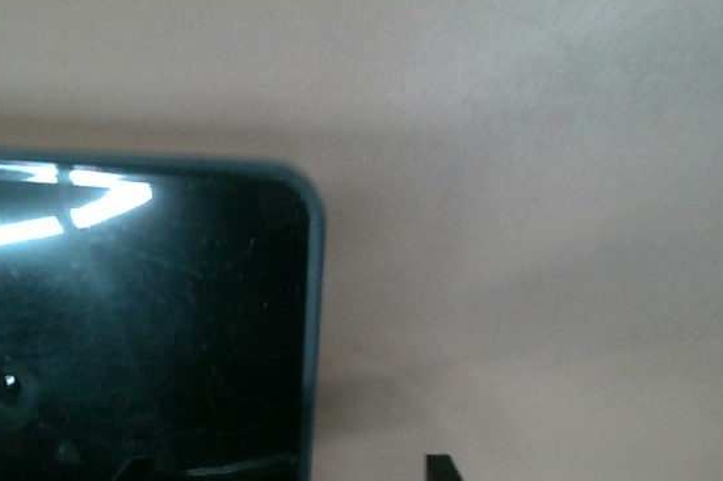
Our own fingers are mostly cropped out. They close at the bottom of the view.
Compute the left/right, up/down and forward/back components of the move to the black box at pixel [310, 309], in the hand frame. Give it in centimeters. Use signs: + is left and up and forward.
(-0.5, 4.2, 6.2)
